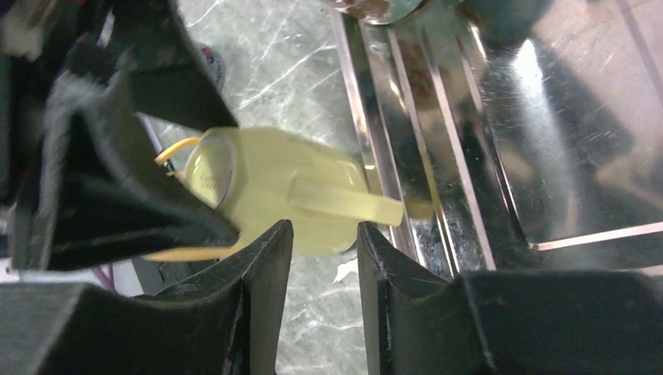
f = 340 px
Is the spot at (313,75) more in the foreground than the spot at (44,87)? Return a boolean. False
Which one's nearer, the spot at (173,91) or the spot at (270,38)? Tell me briefly. The spot at (173,91), it seems.
how far away is the spot at (631,92) from the camera in this shot
Tell me briefly. 7.2 in or so.
what is distance of the spot at (324,133) to the camera
Answer in a sentence. The spot at (324,133) sits about 11.4 in away.
How far is the spot at (408,282) from me, looking through this camera? Tell me briefly. Estimated at 3.1 in.
need distance the spot at (173,91) to the spot at (270,38)
Tell me briefly. 6.8 in
